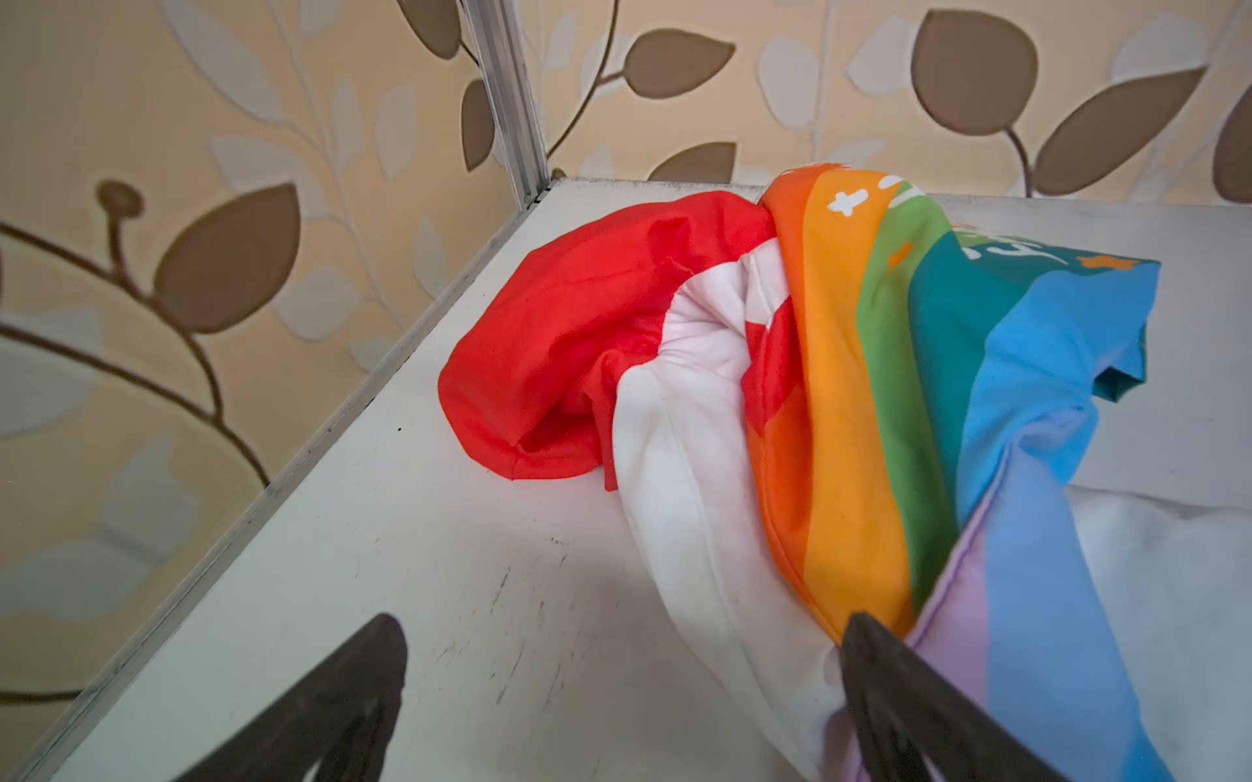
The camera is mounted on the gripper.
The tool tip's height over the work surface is 101 mm.
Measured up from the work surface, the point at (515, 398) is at 63 mm.
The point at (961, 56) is 91 mm above the work surface.
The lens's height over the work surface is 204 mm.
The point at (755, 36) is 110 mm above the work surface.
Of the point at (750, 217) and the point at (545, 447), the point at (545, 447) is lower.
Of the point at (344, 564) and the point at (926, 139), the point at (926, 139) is higher.
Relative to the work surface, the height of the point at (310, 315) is 31 mm.
